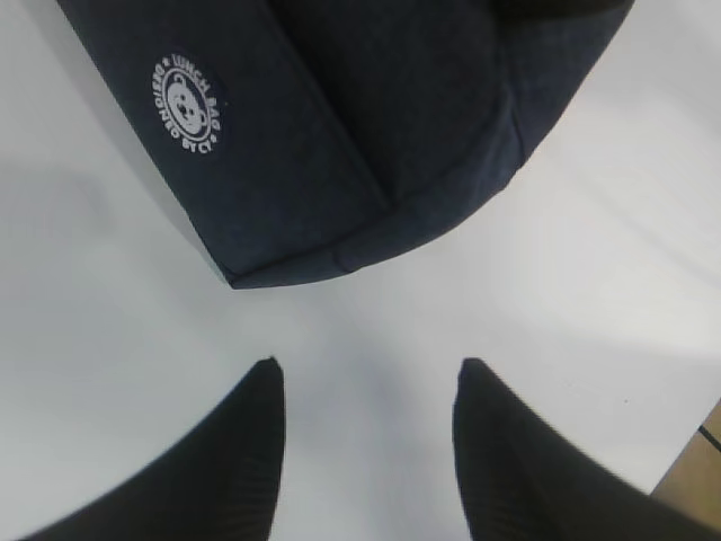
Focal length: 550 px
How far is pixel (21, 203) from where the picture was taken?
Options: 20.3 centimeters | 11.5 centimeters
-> 20.3 centimeters
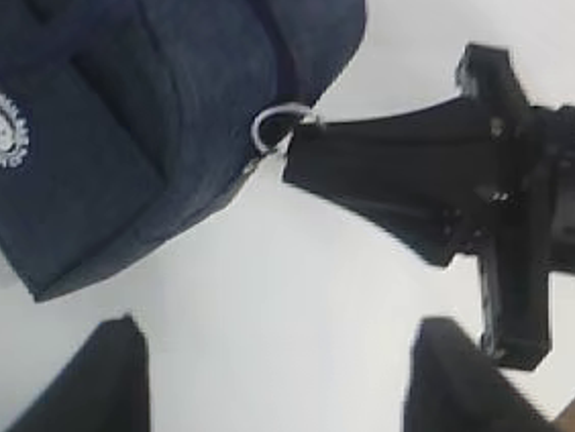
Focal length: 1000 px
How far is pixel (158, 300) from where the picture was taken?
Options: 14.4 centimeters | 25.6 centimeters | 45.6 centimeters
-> 45.6 centimeters
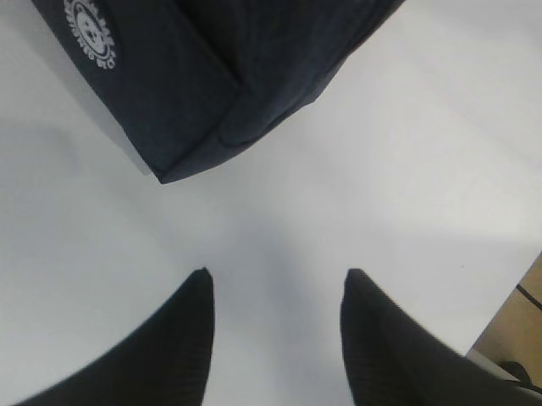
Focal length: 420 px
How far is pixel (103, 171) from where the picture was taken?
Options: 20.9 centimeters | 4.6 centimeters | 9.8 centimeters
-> 20.9 centimeters
